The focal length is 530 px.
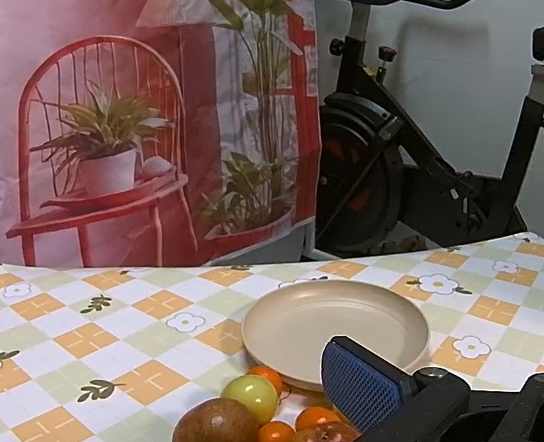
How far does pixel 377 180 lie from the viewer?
1588 mm

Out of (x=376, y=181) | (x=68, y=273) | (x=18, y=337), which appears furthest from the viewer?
(x=376, y=181)

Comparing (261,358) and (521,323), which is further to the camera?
(521,323)

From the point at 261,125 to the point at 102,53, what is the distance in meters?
0.514

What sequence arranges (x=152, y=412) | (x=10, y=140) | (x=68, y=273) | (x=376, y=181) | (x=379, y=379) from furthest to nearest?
(x=376, y=181) → (x=10, y=140) → (x=68, y=273) → (x=152, y=412) → (x=379, y=379)

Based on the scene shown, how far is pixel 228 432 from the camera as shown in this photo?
35.0 cm

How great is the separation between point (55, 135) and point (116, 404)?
2.191 ft

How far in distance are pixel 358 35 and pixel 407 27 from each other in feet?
0.933

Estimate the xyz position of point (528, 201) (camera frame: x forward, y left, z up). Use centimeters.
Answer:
(154.9, -83.1, 5.8)

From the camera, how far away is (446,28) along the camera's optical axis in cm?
157.3

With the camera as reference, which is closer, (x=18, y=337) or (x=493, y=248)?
(x=18, y=337)

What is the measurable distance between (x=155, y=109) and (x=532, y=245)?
2.657ft

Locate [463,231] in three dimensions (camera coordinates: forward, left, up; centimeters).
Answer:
(142.5, -54.6, -2.9)

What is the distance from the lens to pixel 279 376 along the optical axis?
1.505ft

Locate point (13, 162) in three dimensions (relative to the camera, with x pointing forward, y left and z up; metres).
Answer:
(0.899, 0.479, 0.112)

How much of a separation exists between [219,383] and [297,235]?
115.0cm

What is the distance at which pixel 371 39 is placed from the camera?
156.9 centimetres

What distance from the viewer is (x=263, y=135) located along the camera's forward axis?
1.406m

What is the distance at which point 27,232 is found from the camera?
0.958 m

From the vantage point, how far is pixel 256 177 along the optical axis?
55.85 inches

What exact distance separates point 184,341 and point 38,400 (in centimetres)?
16.9

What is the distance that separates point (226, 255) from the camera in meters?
1.408

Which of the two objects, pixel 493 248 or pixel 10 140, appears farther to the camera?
pixel 10 140
